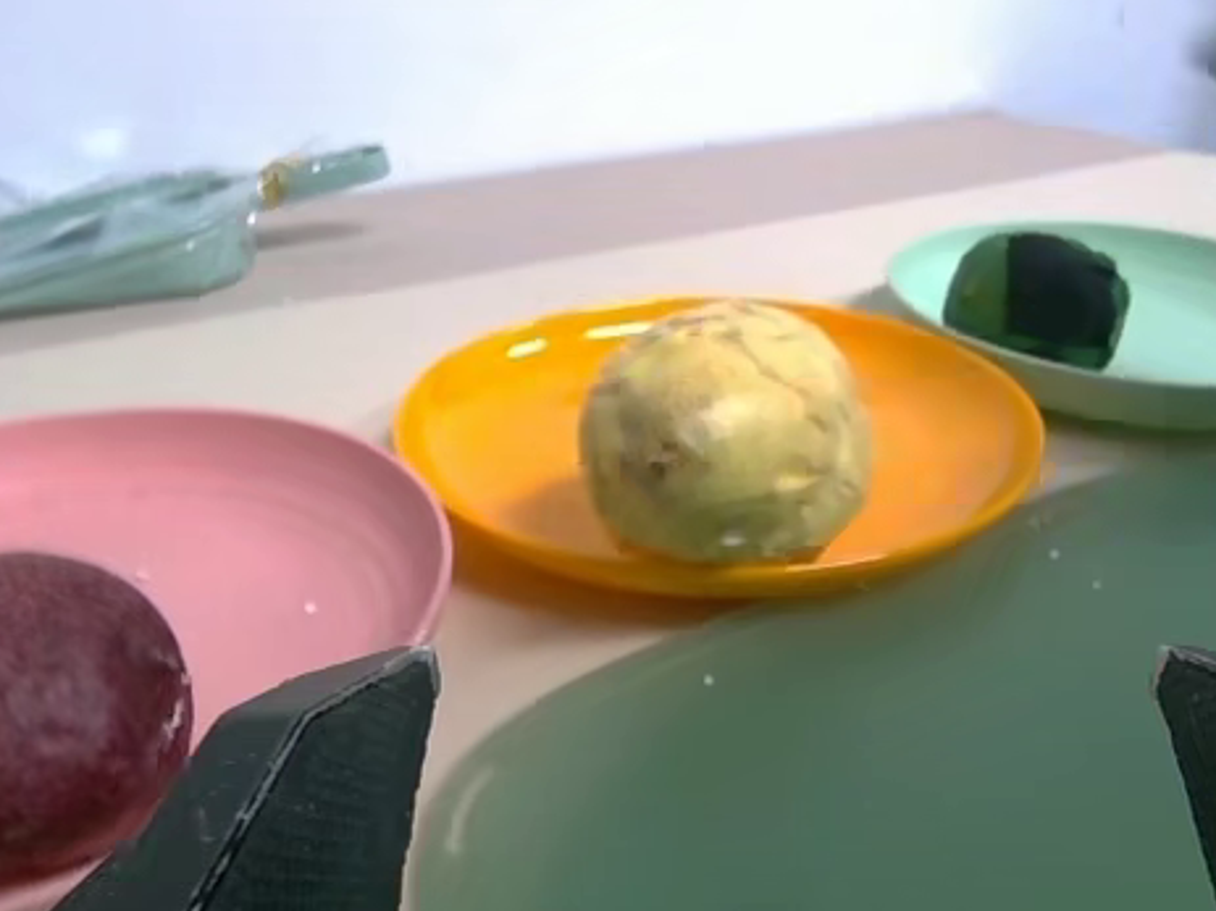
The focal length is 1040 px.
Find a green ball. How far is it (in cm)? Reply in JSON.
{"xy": [1046, 297], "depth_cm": 35.8}
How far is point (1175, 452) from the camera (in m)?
0.348
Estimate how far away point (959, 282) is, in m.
0.380
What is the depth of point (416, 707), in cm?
9.6
